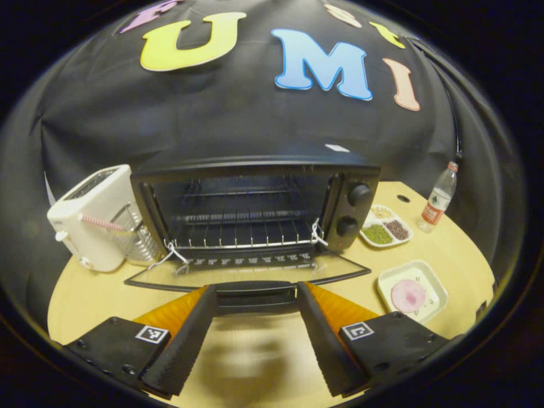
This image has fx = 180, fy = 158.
Operator: how far is pixel (141,198) from pixel (342,180) in real life
a) 53.2 cm
b) 27.2 cm
Robot: b
Operator: Find the distance between pixel (365,296) and the camera.
a) 7.6 cm
b) 13.4 cm
c) 23.7 cm
Robot: c
Operator: Which lies at the greater depth: pixel (342,180) or pixel (114,139)?
a) pixel (342,180)
b) pixel (114,139)
Robot: b
Operator: So how far away from us is pixel (247,158) in this picture?
a) 39.6 cm
b) 21.0 cm
c) 74.7 cm
Robot: b
Operator: What's the depth of pixel (141,198) in this frame?
a) 11.1 cm
b) 6.3 cm
c) 19.6 cm
d) 3.6 cm
Robot: c
